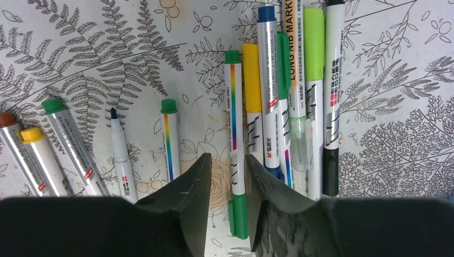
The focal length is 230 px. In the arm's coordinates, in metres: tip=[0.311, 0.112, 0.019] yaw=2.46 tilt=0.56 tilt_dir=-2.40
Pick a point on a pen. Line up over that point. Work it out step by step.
Pen: at (122, 160)
Where the gripper would land: (226, 152)
Gap right in the picture: about -0.070 m
Gap up in the picture: about -0.003 m
Picture right, in the arm's axes = (cos(yaw), sin(yaw)) = (cos(2.46), sin(2.46)) = (-0.777, 0.630)
Picture up, in the arm's axes = (-sin(yaw), cos(yaw)) = (-0.630, -0.777)
Move = gap right * picture right + gap up * picture up = -0.070 * (-0.777, 0.630) + (-0.003) * (-0.630, -0.777) = (0.056, -0.042) m
Goal = tip + move = (0.311, 0.112) + (0.056, -0.042) = (0.367, 0.070) m
Distance to move = sqrt(0.056^2 + (-0.042)^2) = 0.070 m
Already lined up (within 0.02 m)? 0.070 >= 0.02, so no
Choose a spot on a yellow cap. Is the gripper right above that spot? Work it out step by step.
Yellow cap: at (252, 96)
Where the gripper would land: (226, 152)
Gap right in the picture: about 0.016 m
Gap up in the picture: about 0.039 m
Picture right, in the arm's axes = (cos(yaw), sin(yaw)) = (cos(2.46), sin(2.46)) = (-0.777, 0.630)
Picture up, in the arm's axes = (-sin(yaw), cos(yaw)) = (-0.630, -0.777)
Move = gap right * picture right + gap up * picture up = 0.016 * (-0.777, 0.630) + 0.039 * (-0.630, -0.777) = (-0.037, -0.020) m
Goal = tip + move = (0.311, 0.112) + (-0.037, -0.020) = (0.274, 0.092) m
Distance to move = sqrt((-0.037)^2 + (-0.020)^2) = 0.042 m
Lined up (within 0.02 m)? 0.042 >= 0.02, so no
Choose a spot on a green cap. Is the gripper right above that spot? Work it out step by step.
Green cap: at (312, 13)
Where the gripper would land: (226, 152)
Gap right in the picture: about 0.050 m
Gap up in the picture: about 0.087 m
Picture right, in the arm's axes = (cos(yaw), sin(yaw)) = (cos(2.46), sin(2.46)) = (-0.777, 0.630)
Picture up, in the arm's axes = (-sin(yaw), cos(yaw)) = (-0.630, -0.777)
Move = gap right * picture right + gap up * picture up = 0.050 * (-0.777, 0.630) + 0.087 * (-0.630, -0.777) = (-0.094, -0.036) m
Goal = tip + move = (0.311, 0.112) + (-0.094, -0.036) = (0.217, 0.076) m
Distance to move = sqrt((-0.094)^2 + (-0.036)^2) = 0.101 m
Lined up (within 0.02 m)? 0.101 >= 0.02, so no
